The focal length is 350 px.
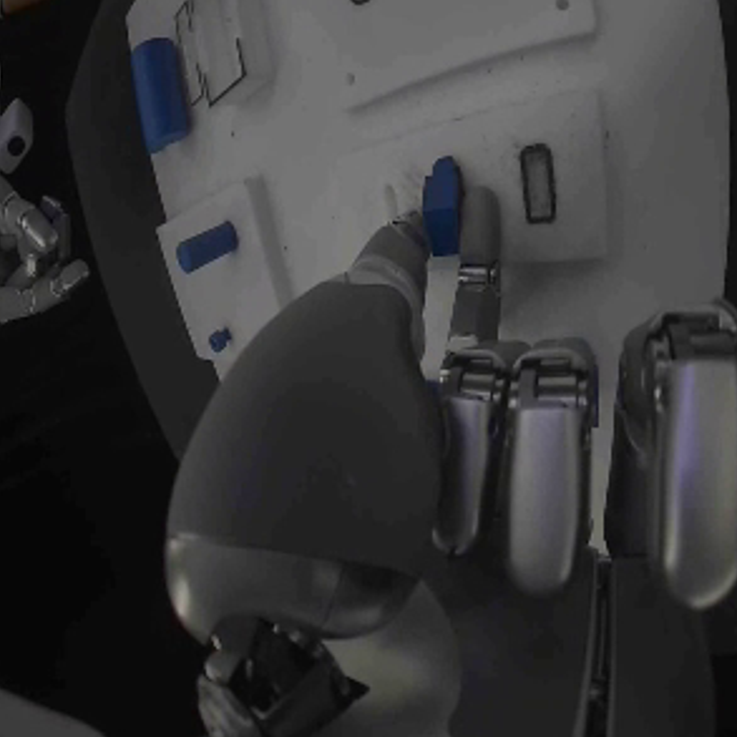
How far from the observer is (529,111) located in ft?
0.319

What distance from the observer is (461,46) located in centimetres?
9.9

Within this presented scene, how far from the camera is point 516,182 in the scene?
0.364 feet

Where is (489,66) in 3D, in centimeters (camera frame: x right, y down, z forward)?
(4.4, -9.2, 10.3)

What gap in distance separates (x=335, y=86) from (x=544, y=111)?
0.301ft

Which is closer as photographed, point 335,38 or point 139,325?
point 335,38

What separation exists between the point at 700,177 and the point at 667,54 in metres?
0.039

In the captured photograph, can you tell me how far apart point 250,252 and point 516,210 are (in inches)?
6.19

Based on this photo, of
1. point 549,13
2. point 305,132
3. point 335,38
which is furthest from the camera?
point 305,132

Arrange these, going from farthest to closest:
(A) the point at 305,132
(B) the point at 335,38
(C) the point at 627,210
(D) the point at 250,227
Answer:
(D) the point at 250,227 → (A) the point at 305,132 → (B) the point at 335,38 → (C) the point at 627,210

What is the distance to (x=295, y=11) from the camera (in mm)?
132

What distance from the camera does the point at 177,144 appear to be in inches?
8.74

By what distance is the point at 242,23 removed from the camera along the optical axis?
0.133 meters

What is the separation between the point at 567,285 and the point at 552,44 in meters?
0.078

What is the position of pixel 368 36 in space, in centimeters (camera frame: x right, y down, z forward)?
(-0.4, -10.9, 11.4)

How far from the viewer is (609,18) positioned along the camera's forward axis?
72 mm

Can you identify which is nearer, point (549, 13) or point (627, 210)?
point (549, 13)

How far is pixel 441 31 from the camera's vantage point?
0.100 m

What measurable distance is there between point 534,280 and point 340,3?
13.0 centimetres

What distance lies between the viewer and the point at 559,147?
0.318 feet

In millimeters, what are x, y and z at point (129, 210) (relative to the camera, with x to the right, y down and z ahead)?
(-276, -131, 322)

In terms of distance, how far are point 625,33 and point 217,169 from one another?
0.237 metres

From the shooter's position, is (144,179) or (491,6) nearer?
(491,6)
